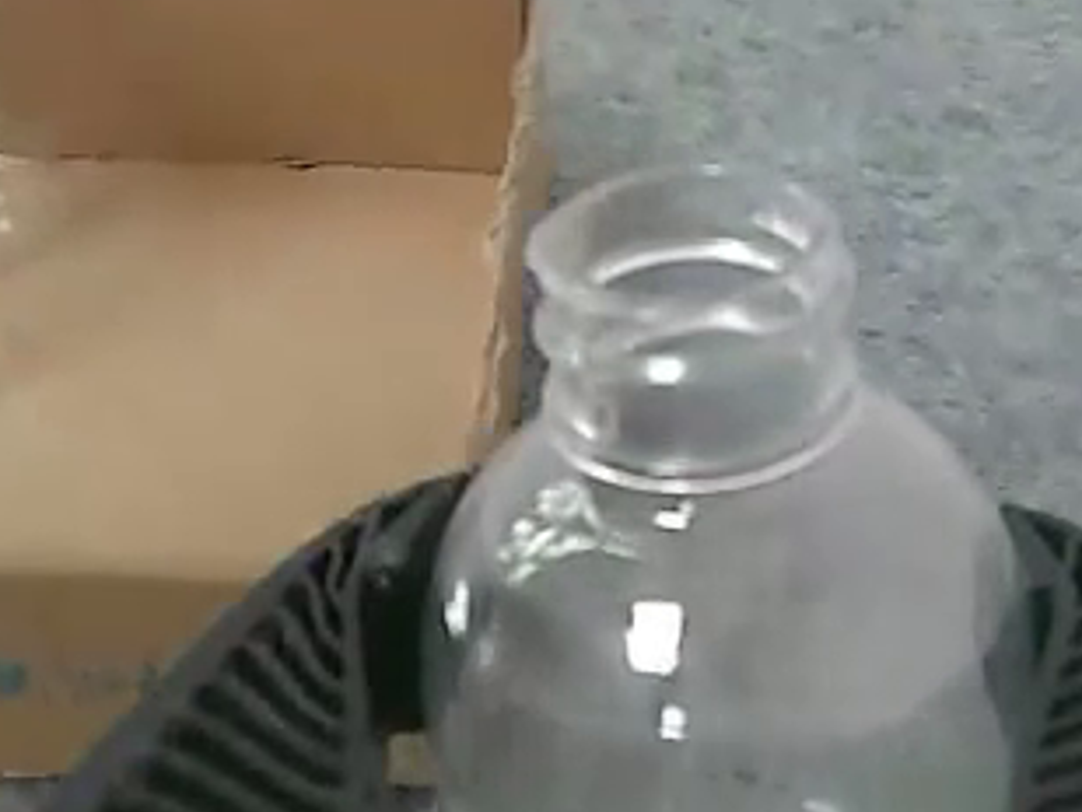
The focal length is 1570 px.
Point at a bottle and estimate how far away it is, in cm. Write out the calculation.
Pixel: (730, 663)
Edge pixels: (432, 609), (1017, 609)
Apparent span = 1017 − 432 = 585 px
Physical span ≈ 4.2 cm
Distance = focal length × physical span ÷ apparent span = 1570 × 4.2 ÷ 585 = 11.3 cm
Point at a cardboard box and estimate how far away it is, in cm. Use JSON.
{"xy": [264, 323], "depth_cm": 33.8}
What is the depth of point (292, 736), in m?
0.098
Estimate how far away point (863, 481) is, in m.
0.111
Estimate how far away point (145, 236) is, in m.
0.357
